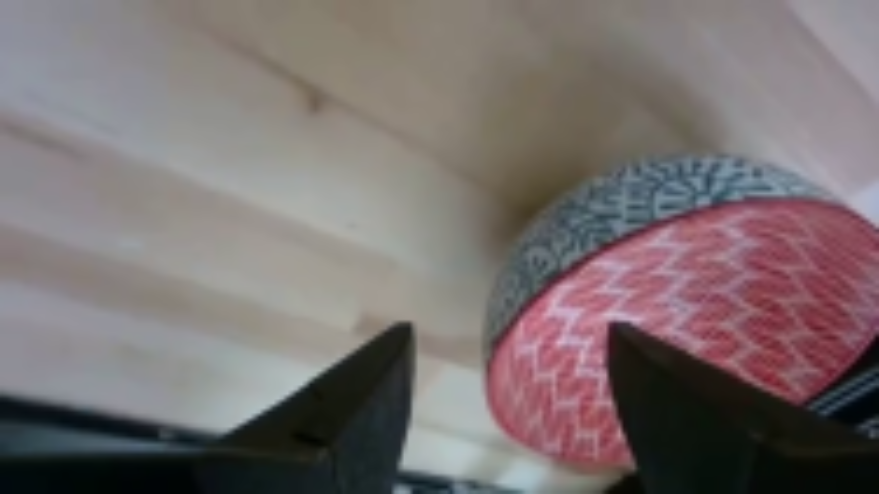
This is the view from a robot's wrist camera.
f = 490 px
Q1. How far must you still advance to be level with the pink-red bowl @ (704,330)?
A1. 0.075 metres along the approach axis.

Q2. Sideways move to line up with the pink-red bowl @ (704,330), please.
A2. Approximately 0.079 metres to the right.

